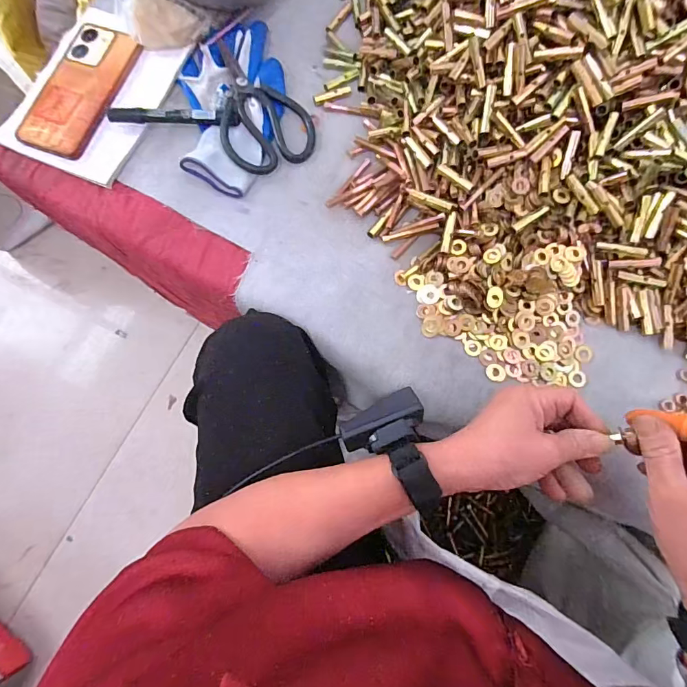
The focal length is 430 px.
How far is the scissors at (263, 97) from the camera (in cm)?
47.8
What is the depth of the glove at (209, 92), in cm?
47.8
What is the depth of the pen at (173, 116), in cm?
47.0
